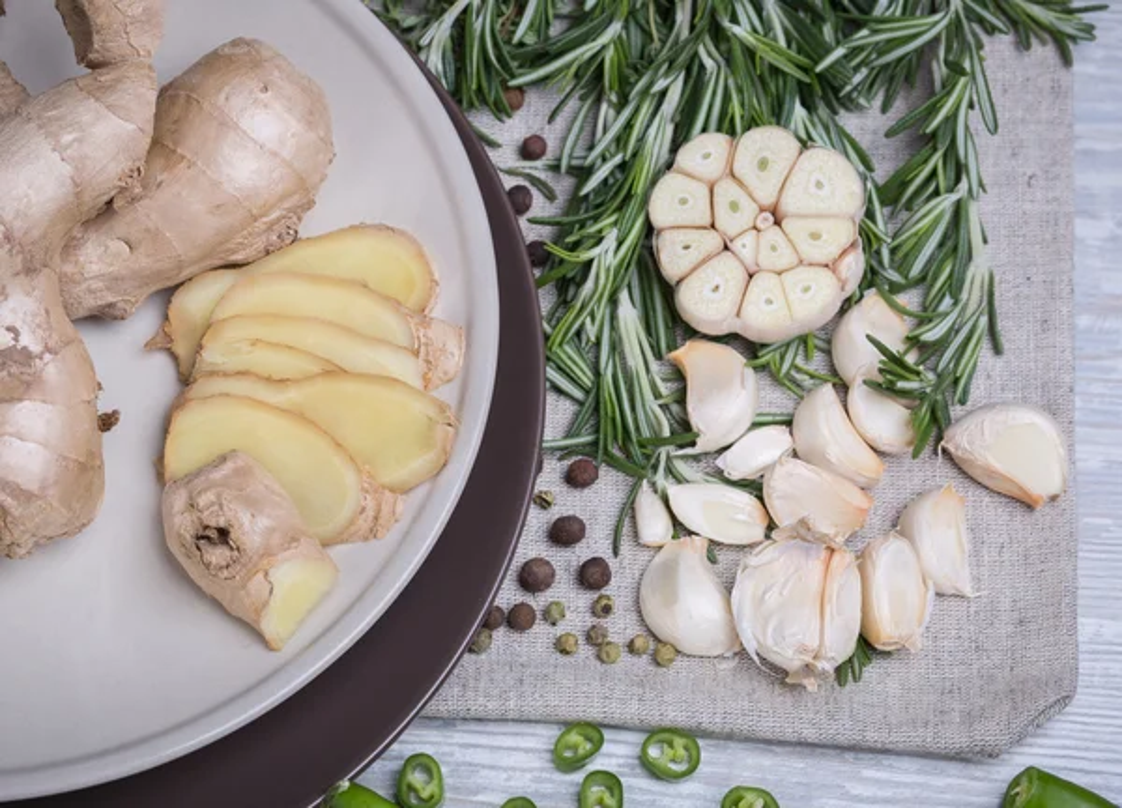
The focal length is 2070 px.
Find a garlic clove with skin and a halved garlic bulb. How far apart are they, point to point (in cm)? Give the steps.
Garlic clove with skin: pixel (1010, 451), depth: about 50.4 cm
Halved garlic bulb: pixel (760, 234), depth: about 50.3 cm
Offset across the image: about 8.1 cm
Depth offset = 50.4 - 50.3 = 0.1 cm
Total distance = sqrt(offset across the image^2 + depth offset^2) = sqrt(8.1^2 + 0.1^2) = 8.1 cm
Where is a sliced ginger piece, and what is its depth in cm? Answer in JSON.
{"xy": [359, 419], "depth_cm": 43.8}
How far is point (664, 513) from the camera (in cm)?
50.4
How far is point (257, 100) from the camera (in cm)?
44.3
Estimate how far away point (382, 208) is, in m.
0.47
